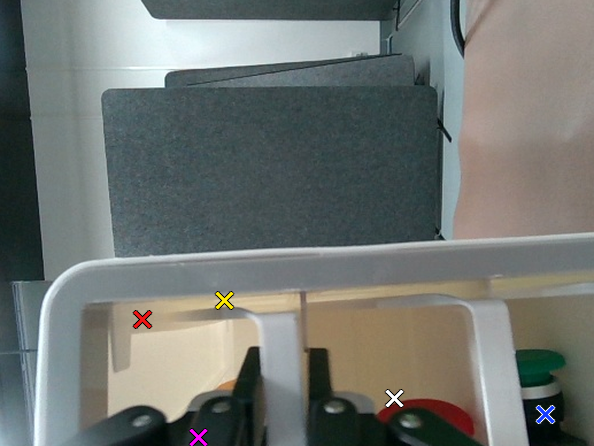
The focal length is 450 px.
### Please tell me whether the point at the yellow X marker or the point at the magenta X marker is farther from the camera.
point at the yellow X marker

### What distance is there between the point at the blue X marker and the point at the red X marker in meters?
0.184

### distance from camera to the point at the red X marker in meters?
0.159

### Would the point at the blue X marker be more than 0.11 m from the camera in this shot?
Yes.

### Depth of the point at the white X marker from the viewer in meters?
0.189

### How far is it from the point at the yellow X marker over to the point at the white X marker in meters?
0.094

